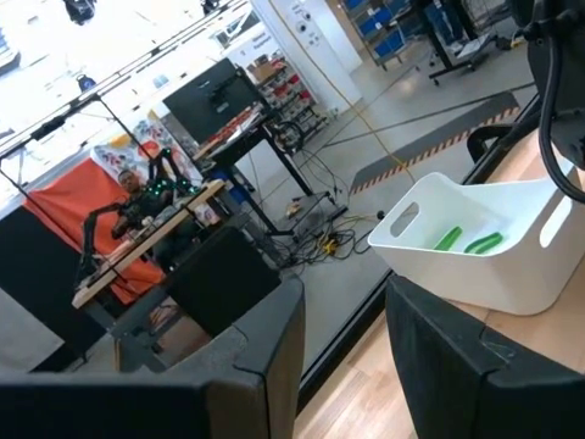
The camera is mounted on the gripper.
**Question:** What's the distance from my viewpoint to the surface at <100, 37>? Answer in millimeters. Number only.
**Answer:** 3880

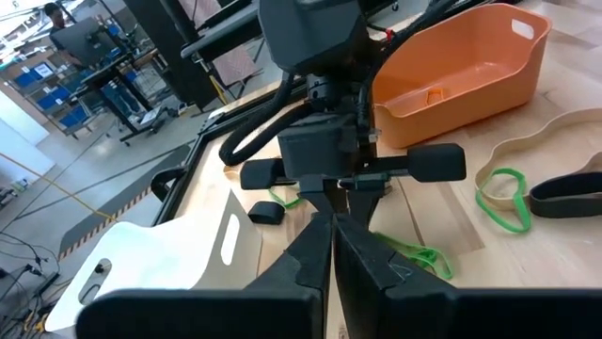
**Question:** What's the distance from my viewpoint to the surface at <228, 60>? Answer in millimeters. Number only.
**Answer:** 3428

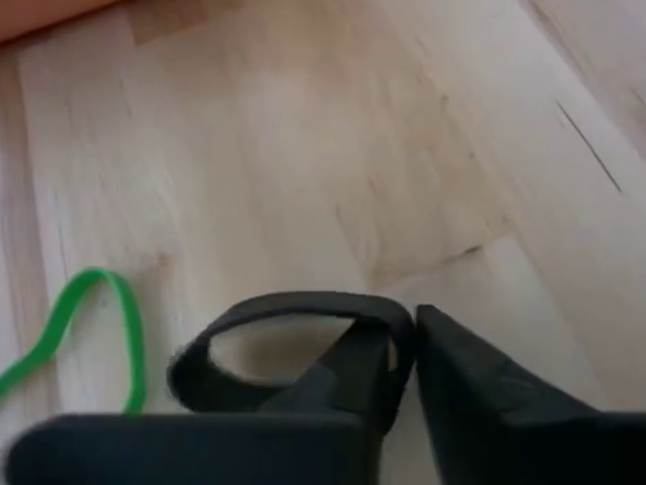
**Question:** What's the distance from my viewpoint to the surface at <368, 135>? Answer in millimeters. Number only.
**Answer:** 137

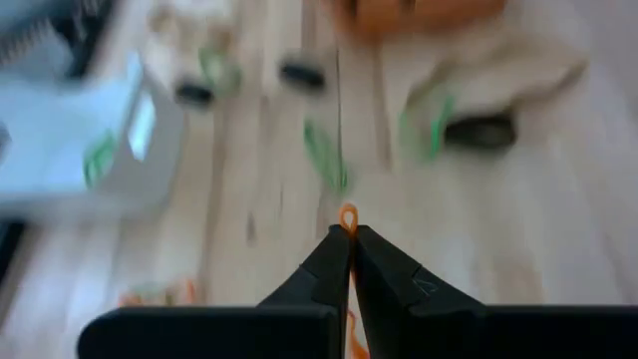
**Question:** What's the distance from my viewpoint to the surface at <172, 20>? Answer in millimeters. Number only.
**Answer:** 444

